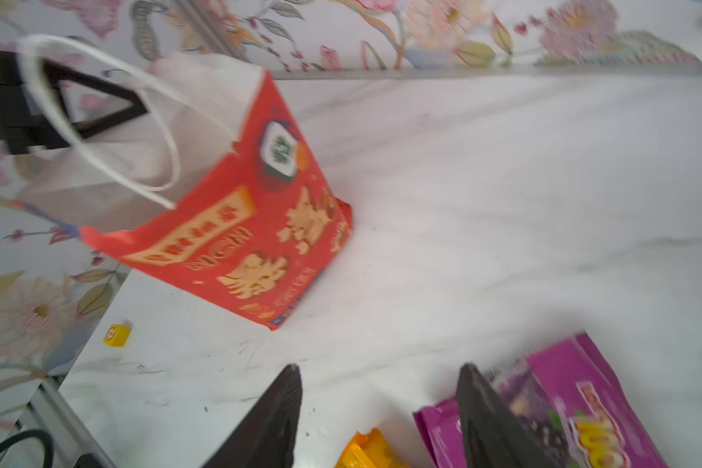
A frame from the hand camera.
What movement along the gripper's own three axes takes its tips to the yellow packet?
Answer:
Roughly 0.009 metres to the left, 0.205 metres down and 0.072 metres forward.
